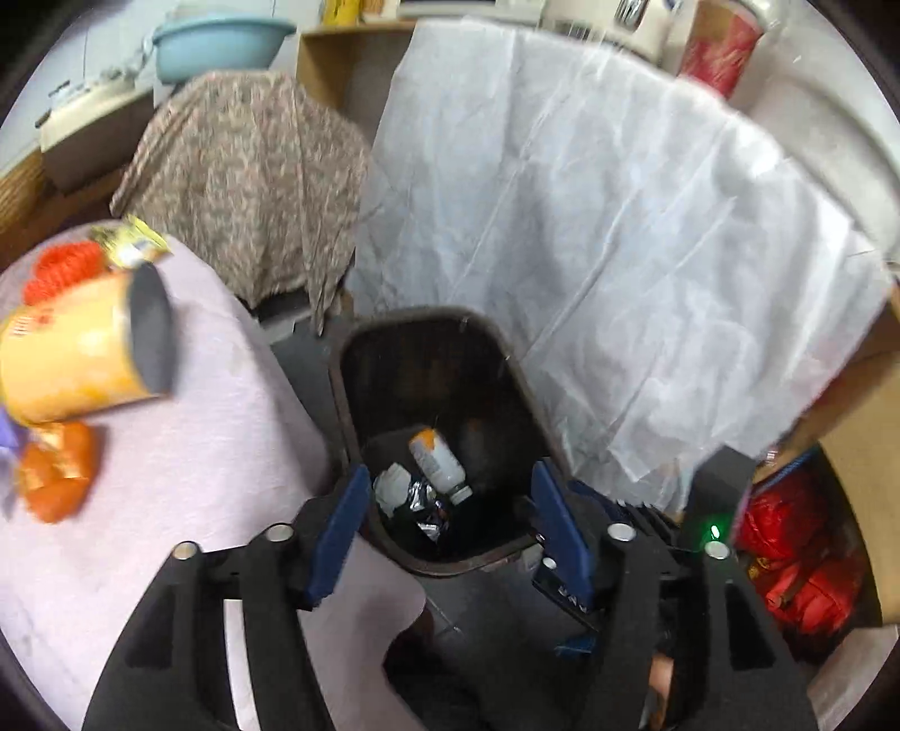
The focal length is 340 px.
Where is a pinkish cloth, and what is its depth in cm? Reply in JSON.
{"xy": [186, 478], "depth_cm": 11.5}
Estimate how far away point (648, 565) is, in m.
0.060
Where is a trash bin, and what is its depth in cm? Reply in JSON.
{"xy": [360, 343], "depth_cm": 40.2}
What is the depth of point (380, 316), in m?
0.411
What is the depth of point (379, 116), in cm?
75.8
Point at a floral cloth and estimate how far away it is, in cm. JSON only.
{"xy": [253, 186], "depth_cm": 53.2}
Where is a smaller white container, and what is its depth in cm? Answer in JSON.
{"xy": [390, 486], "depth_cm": 56.0}
